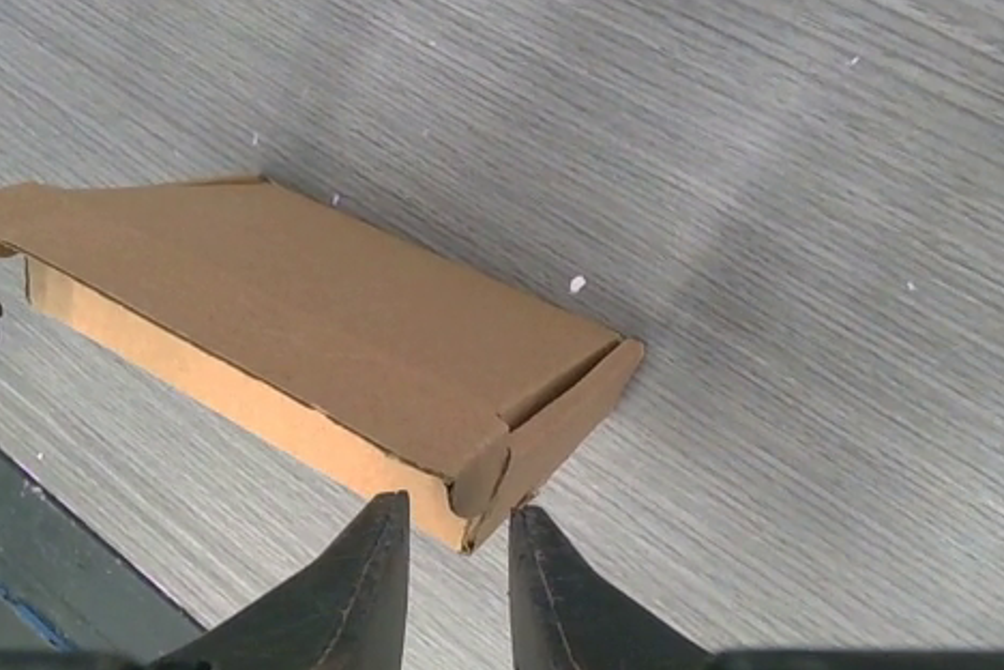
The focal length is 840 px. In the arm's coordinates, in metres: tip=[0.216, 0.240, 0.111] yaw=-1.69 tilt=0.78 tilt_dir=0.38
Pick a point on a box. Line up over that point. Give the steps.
Box: at (374, 357)
Spot straight below the gripper: (462, 512)
Error right in the picture ~ -0.025 m
Error up in the picture ~ 0.025 m
Picture right, in the arm's axes = (cos(yaw), sin(yaw)) = (cos(-1.69), sin(-1.69)) = (-0.119, -0.993)
Picture up, in the arm's axes = (-sin(yaw), cos(yaw)) = (0.993, -0.119)
Move = error right * picture right + error up * picture up = -0.025 * (-0.119, -0.993) + 0.025 * (0.993, -0.119) = (0.028, 0.022) m
Target = tip + move = (0.216, 0.240) + (0.028, 0.022) = (0.244, 0.262) m
Length of the move = sqrt(0.028**2 + 0.022**2) = 0.036 m
Lined up before moving (within 0.02 m)? 0.036 >= 0.02, so no
